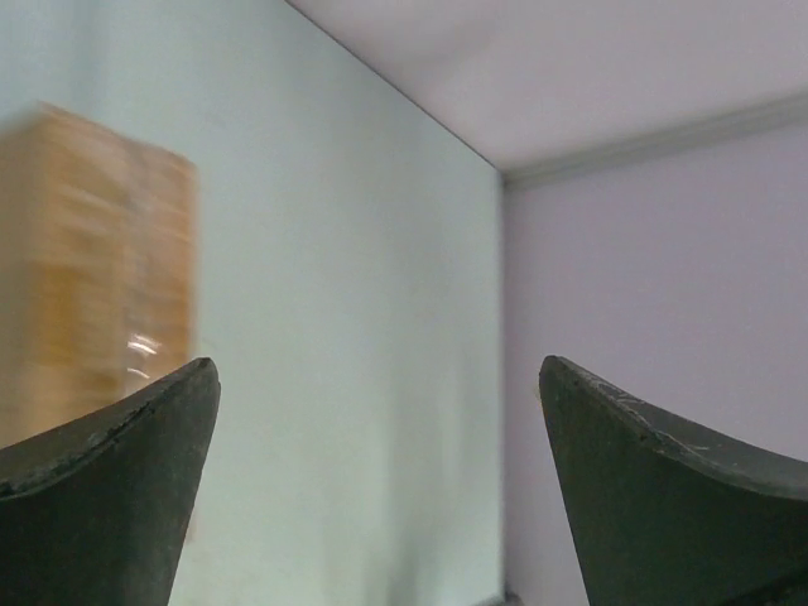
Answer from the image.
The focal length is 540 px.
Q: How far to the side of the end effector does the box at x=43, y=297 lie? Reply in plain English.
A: 13.5 cm left.
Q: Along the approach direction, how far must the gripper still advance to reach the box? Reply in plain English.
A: About 5.8 cm.
